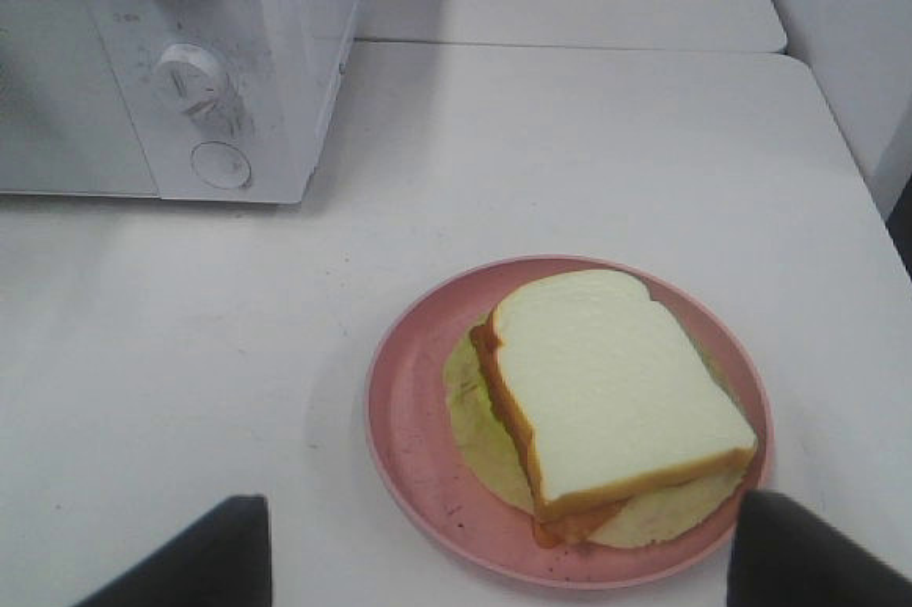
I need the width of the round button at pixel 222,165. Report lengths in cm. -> 3.5 cm.
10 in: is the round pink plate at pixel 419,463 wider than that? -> Nope.
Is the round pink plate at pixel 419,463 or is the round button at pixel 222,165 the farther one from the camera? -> The round button.
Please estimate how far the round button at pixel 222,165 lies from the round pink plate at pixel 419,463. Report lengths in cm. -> 23.6 cm.
